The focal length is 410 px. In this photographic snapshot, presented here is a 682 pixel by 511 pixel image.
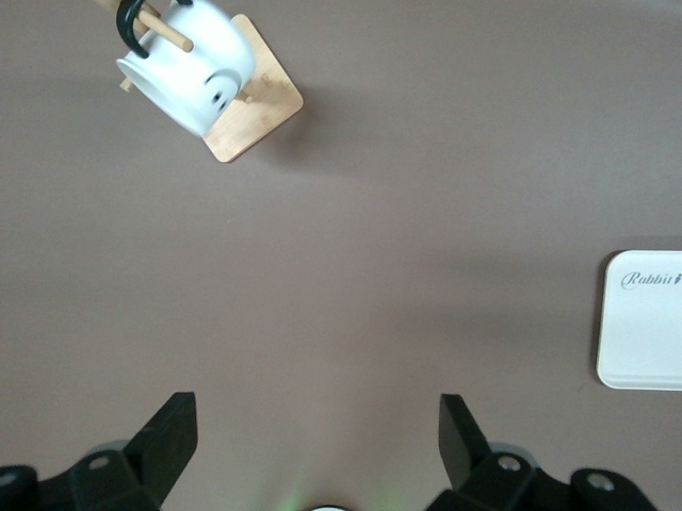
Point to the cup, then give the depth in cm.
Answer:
(192, 64), 32.9 cm

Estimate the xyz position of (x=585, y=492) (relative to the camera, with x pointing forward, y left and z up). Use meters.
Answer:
(0.092, -0.054, -0.052)

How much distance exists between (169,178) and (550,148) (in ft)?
1.921

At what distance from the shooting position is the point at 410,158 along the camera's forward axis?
625 millimetres

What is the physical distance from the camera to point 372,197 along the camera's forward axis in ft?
2.089

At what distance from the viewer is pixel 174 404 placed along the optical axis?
0.138m

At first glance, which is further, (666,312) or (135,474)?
(666,312)

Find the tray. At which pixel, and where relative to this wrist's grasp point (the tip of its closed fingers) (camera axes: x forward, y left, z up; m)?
(644,320), offset (0.469, -0.474, -0.032)

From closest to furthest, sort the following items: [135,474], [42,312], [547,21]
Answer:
[135,474], [547,21], [42,312]

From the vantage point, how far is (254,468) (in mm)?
714

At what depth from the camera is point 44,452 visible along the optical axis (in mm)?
735

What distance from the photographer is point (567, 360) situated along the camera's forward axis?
653mm

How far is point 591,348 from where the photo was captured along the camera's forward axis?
64.8 cm

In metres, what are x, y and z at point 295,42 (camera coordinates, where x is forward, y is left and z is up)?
(0.612, 0.073, 0.325)

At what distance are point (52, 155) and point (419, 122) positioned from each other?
1.917ft

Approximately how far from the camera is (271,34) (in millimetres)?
613

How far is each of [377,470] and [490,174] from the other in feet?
1.708

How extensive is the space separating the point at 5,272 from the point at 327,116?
1.966 ft
